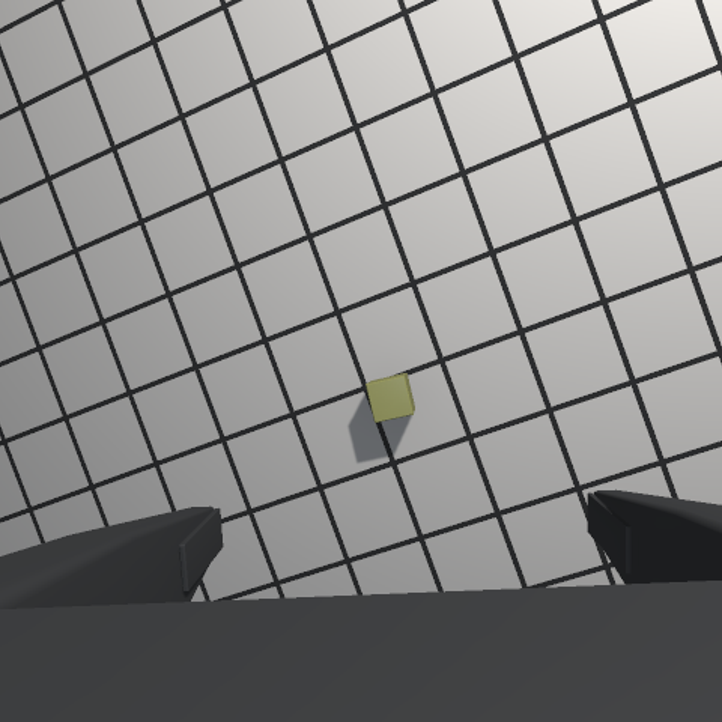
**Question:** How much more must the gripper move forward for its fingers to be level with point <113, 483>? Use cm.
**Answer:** approx. 15.2 cm

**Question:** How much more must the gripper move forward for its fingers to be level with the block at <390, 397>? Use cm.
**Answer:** approx. 11.5 cm

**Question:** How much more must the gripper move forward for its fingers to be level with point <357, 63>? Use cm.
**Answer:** approx. 14.4 cm

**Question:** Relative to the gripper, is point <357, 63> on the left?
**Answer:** yes

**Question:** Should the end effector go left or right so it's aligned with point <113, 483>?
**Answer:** left

